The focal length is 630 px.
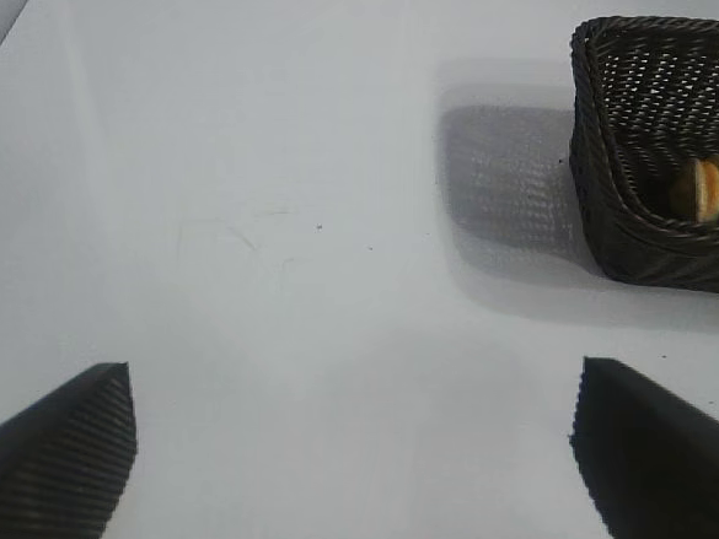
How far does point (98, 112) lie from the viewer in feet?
1.692

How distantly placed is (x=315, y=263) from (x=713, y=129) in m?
0.338

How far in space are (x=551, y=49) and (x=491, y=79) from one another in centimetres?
7.5

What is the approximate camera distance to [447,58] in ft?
1.870

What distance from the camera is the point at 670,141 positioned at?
51.5 centimetres

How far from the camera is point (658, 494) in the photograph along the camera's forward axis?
0.097m

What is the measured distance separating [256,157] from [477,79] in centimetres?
21.0

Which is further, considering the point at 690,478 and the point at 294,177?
the point at 294,177

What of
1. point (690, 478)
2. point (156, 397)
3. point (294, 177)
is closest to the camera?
point (690, 478)

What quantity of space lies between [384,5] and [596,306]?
1.185ft

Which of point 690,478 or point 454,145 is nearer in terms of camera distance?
point 690,478

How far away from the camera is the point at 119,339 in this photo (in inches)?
15.76

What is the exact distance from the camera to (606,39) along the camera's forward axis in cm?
45.4

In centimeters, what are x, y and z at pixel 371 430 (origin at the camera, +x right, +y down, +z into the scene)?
(0.7, 9.4, 37.3)

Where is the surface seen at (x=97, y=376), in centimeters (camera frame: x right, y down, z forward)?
(-4.5, 1.8, 11.0)

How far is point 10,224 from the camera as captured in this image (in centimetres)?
44.9

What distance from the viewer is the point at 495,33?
593 mm

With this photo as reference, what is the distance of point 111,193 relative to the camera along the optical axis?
468mm

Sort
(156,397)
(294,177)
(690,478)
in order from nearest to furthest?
(690,478) → (156,397) → (294,177)

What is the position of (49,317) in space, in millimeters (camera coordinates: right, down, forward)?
(-197, 30, 408)

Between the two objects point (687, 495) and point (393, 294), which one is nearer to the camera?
point (687, 495)

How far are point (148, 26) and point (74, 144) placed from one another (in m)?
0.154

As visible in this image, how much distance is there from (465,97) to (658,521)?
1.586 feet
